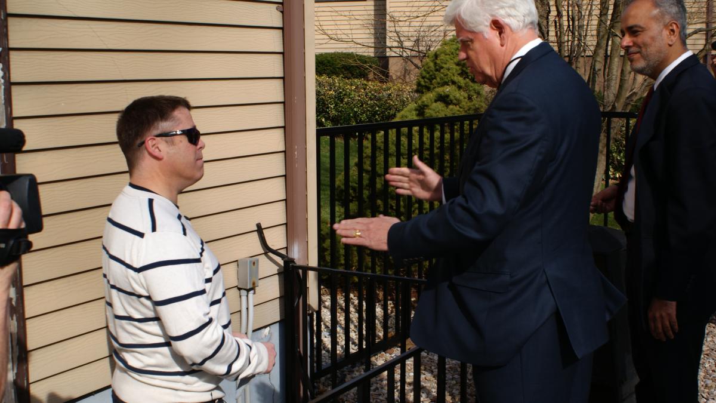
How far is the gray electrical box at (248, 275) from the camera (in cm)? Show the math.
Endpoints: (248, 257), (248, 290)
Actual size ≈ 18.9 cm
Apparent size = 290 - 257 = 33 px
Focal length ≈ 700 px
Depth = focal length * actual size / apparent size = 700 * 18.9 / 33 = 400.9 cm
